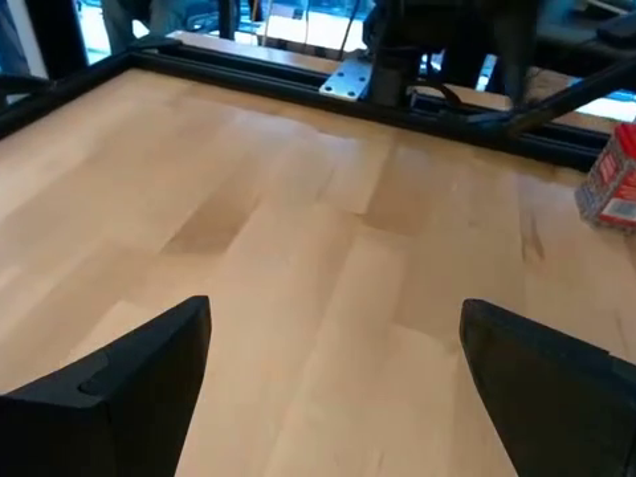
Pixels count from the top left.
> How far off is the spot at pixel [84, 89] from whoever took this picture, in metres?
0.521 m.
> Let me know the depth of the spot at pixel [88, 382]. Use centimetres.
6.1 cm.
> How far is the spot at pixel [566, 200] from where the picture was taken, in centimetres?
45.9 cm.
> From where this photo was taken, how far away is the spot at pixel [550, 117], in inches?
19.0 in.
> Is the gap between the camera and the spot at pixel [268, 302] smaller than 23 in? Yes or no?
Yes.
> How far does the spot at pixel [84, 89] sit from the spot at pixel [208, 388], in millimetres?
449 mm.
